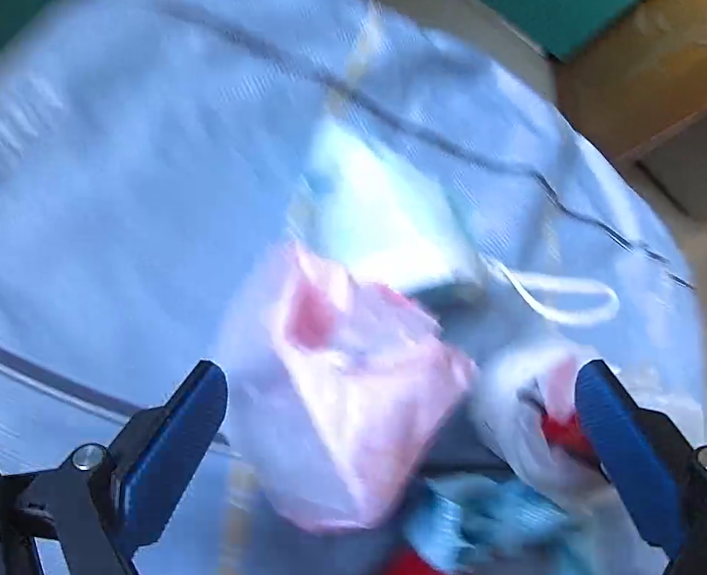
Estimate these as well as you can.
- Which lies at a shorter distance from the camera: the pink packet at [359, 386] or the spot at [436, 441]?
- the pink packet at [359, 386]
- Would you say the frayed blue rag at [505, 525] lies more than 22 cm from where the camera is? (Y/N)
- N
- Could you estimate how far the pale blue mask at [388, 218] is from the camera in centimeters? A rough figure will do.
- 15 cm
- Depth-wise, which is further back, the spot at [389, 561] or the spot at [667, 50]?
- the spot at [667, 50]
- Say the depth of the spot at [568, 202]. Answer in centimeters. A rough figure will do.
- 29 cm
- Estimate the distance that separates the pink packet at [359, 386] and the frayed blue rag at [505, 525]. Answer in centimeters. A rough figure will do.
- 11 cm
